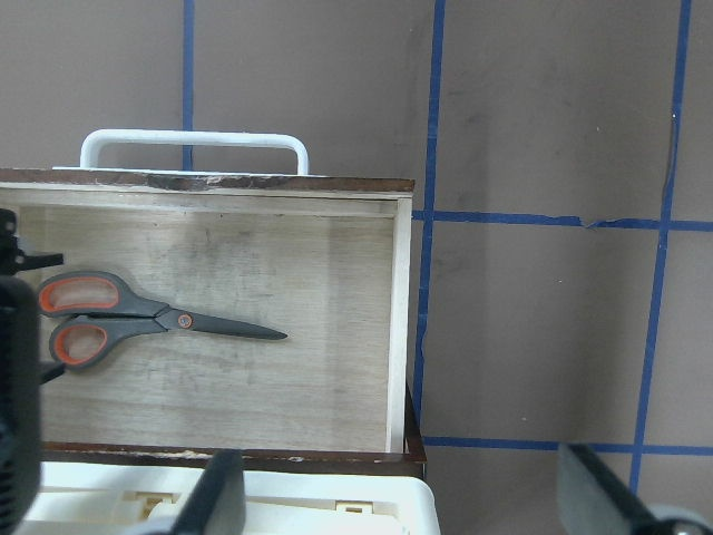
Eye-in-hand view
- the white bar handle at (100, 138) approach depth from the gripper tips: 23.1 cm.
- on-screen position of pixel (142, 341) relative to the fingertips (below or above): Above.
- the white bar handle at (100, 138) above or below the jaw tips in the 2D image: Above.
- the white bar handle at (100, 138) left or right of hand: Left.
